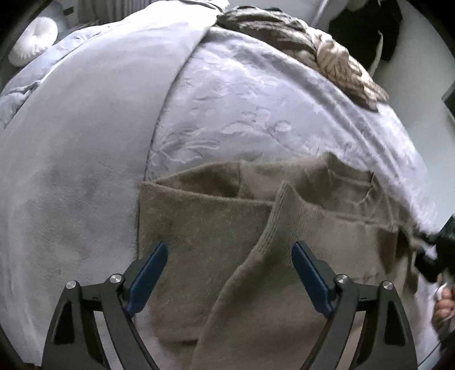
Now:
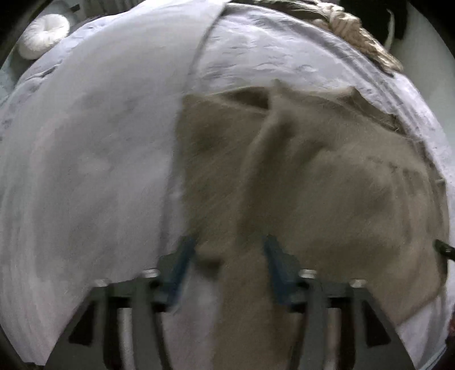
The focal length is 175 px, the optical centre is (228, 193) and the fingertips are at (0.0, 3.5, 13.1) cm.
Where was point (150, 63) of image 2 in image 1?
[112, 124]
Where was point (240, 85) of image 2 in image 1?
[203, 161]
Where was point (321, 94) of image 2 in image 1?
[292, 167]
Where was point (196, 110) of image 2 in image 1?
[155, 202]
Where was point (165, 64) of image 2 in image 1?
[127, 126]
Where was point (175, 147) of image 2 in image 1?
[135, 244]
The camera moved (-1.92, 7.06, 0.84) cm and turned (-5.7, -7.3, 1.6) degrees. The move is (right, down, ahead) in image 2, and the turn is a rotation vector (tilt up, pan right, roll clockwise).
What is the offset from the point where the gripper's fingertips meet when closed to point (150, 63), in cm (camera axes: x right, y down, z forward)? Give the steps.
Match in image 1: (112, 124)
Lens distortion: too large to triangulate
Estimated depth ≈ 15.9 cm
Right of the camera ≈ -10.0 cm
Down from the camera ≈ -16.5 cm
From the fingertips = (right, down, depth) − fingertips = (-10.0, -16.5, 15.9) − (0.0, 3.5, 13.1) = (-10.0, -20.0, 2.8) cm
Would closing now pinch that exact spot? no
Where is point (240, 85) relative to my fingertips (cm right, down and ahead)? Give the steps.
Match in image 1: (203, 161)
Lens distortion: too large to triangulate
Estimated depth ≈ 17.4 cm
Right of the camera ≈ 1.3 cm
Down from the camera ≈ -12.4 cm
From the fingertips = (right, down, depth) − fingertips = (1.3, -12.4, 17.4) − (0.0, 3.5, 13.1) = (1.3, -15.9, 4.3) cm
Would closing now pinch that exact spot? no
